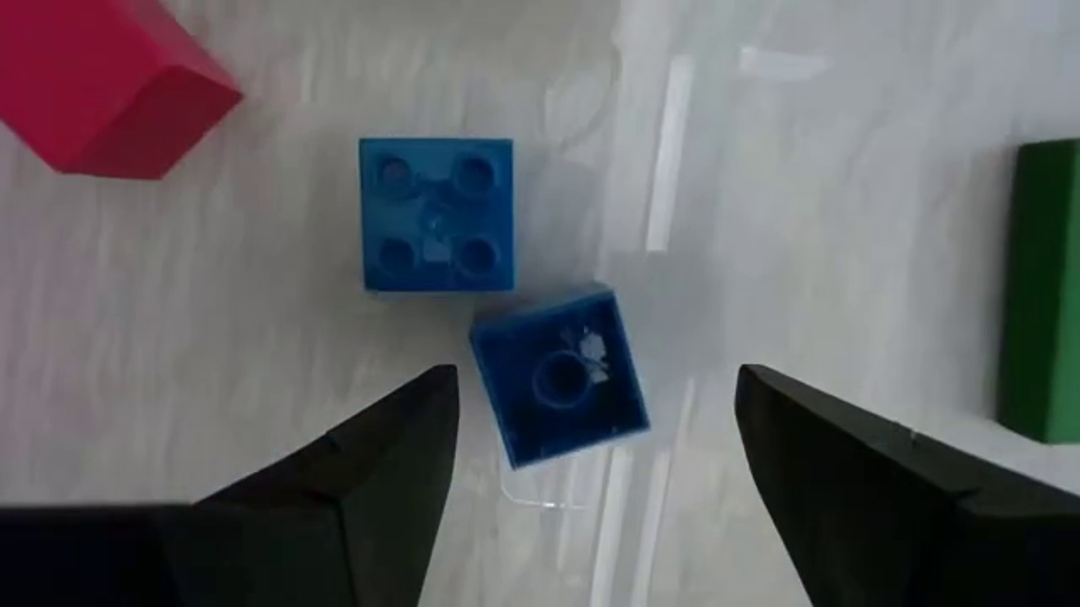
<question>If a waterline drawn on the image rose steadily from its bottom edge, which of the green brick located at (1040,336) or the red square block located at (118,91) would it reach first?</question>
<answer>the green brick</answer>
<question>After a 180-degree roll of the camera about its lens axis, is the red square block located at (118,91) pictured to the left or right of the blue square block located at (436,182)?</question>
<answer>right</answer>
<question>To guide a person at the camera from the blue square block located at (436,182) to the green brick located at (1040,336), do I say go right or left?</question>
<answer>right</answer>
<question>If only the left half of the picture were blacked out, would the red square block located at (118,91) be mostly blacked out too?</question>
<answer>yes</answer>
